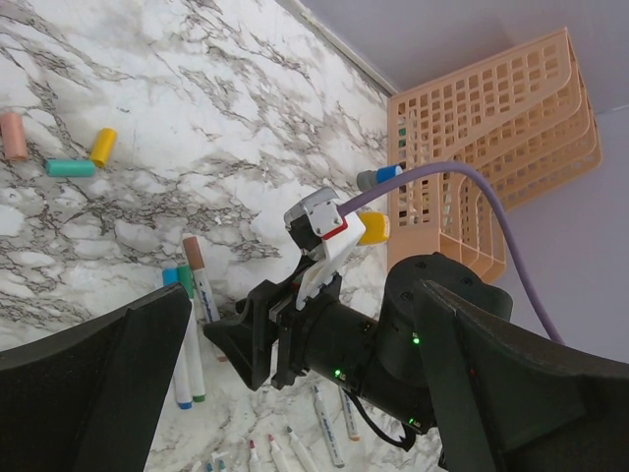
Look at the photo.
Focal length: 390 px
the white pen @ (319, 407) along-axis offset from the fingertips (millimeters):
61
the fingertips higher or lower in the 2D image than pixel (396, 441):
higher
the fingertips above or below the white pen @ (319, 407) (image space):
above
